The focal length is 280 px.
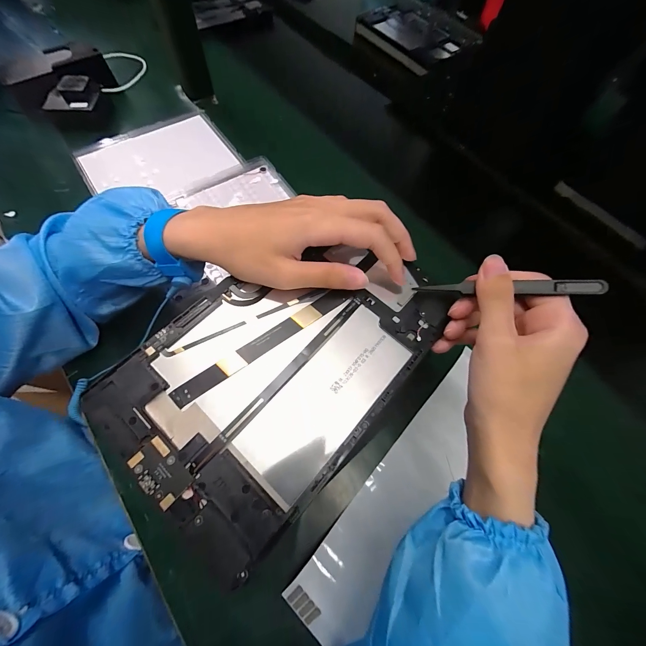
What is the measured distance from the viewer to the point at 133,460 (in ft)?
0.548

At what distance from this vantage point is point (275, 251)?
0.642 ft

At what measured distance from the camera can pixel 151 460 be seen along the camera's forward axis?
0.551 feet

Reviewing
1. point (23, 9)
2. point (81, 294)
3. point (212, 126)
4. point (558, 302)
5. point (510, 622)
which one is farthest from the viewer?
point (23, 9)

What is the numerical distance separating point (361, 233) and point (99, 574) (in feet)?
1.074

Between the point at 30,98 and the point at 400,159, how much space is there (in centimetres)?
67.3

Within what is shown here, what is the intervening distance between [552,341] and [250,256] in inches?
7.96

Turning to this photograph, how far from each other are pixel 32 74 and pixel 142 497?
2.195 feet

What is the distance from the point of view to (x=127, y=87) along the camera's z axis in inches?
19.62

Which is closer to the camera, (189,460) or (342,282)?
(189,460)

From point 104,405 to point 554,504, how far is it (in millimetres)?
494

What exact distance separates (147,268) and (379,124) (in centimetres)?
57.8

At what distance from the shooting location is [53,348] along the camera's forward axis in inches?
11.24

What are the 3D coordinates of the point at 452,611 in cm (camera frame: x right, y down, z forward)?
(7.2, 16.0, 15.6)

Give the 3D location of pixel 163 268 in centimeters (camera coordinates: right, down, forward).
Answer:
(-13.6, -4.6, 24.0)

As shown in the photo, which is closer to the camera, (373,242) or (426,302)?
(373,242)

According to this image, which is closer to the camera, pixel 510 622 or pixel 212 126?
pixel 510 622

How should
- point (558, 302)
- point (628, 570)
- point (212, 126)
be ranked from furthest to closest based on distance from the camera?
point (212, 126) > point (628, 570) > point (558, 302)

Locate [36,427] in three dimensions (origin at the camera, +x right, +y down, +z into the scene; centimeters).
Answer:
(-25.3, 9.3, 25.0)

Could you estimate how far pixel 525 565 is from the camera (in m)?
0.158

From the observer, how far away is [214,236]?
0.674 ft

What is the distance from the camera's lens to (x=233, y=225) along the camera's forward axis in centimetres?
20.4

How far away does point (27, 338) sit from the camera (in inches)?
10.30
